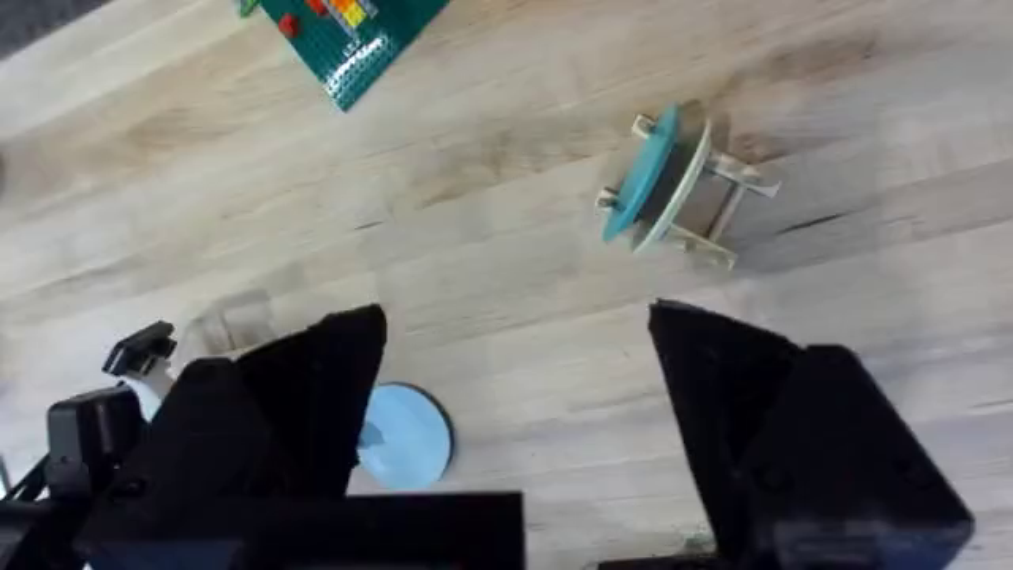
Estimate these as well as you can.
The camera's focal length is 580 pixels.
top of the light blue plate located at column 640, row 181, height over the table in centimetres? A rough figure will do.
12 centimeters
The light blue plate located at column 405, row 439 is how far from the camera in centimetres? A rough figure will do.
60 centimeters
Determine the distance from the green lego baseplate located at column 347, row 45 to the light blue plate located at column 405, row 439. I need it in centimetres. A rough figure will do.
40 centimeters
